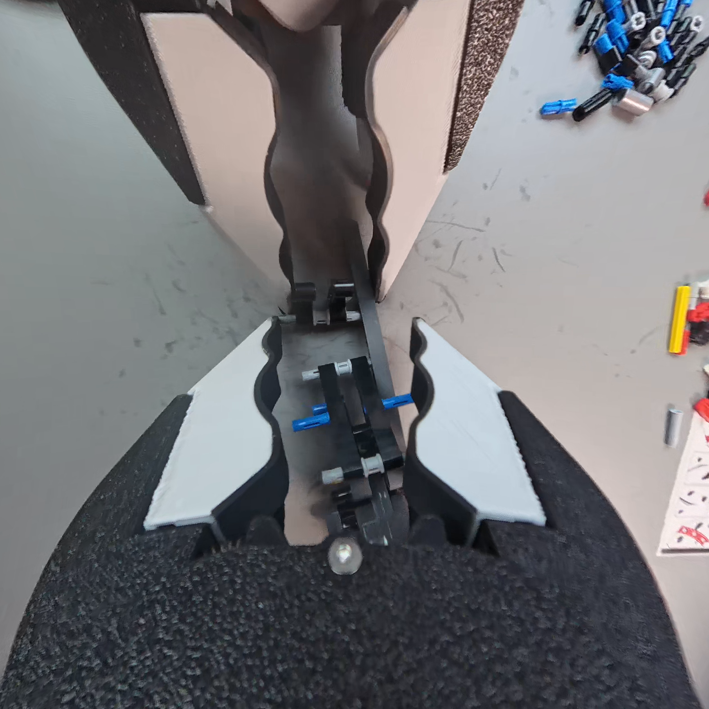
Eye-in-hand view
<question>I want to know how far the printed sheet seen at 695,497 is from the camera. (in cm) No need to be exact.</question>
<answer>22 cm.</answer>
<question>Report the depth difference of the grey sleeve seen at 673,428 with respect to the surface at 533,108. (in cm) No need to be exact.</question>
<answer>5 cm.</answer>
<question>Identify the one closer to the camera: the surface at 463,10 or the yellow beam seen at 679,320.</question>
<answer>The surface at 463,10.</answer>
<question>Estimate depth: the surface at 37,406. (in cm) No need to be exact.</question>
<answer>14 cm.</answer>
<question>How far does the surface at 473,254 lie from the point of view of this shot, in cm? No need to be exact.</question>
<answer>17 cm.</answer>
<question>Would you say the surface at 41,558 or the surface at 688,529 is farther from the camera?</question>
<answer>The surface at 688,529.</answer>
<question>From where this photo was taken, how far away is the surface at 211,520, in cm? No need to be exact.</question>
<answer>6 cm.</answer>
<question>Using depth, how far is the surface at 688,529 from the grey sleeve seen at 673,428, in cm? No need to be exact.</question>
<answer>9 cm.</answer>
